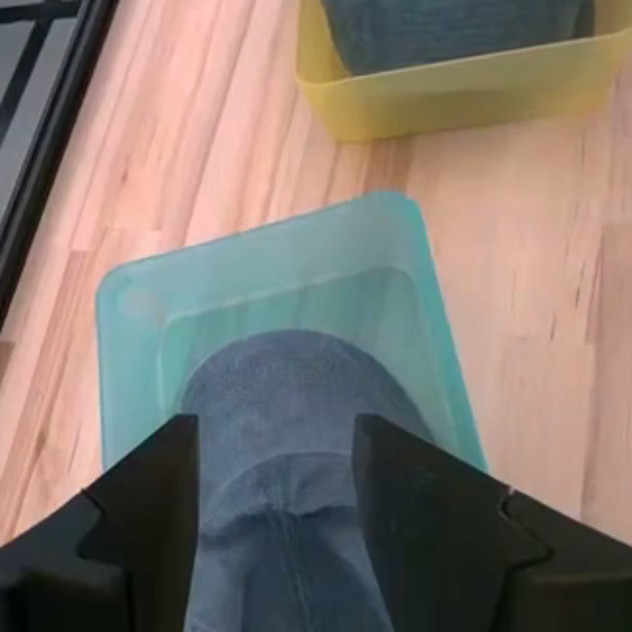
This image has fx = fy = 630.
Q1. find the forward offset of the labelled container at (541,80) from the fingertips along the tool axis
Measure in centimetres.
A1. Still 28.6 cm.

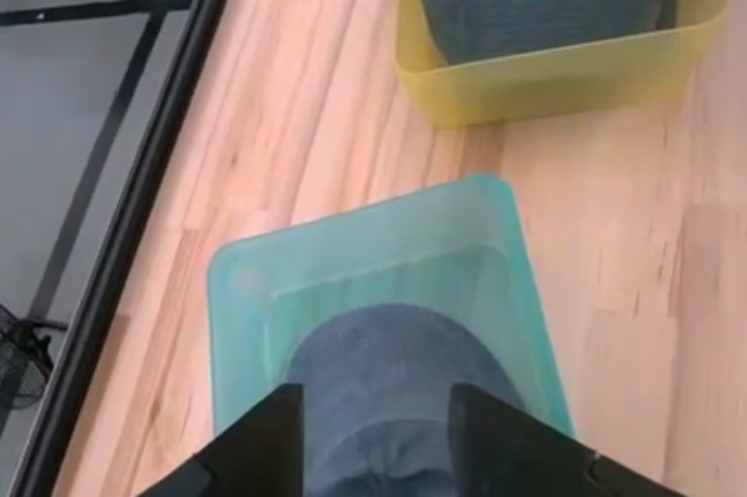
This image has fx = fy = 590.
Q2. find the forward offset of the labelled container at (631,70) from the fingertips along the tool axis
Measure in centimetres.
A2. Still 28.6 cm.

